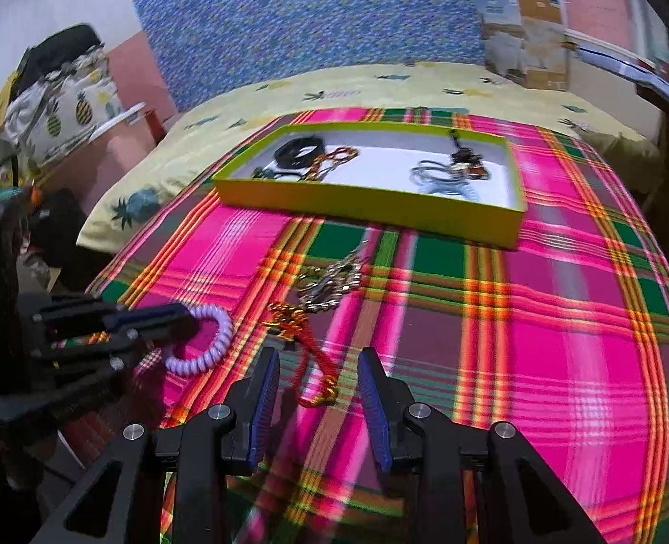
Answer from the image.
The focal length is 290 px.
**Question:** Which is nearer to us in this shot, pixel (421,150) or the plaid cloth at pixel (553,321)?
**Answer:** the plaid cloth at pixel (553,321)

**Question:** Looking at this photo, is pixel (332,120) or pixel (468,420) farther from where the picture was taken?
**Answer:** pixel (332,120)

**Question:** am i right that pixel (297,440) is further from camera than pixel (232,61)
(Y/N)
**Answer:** N

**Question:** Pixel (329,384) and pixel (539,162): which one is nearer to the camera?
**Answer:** pixel (329,384)

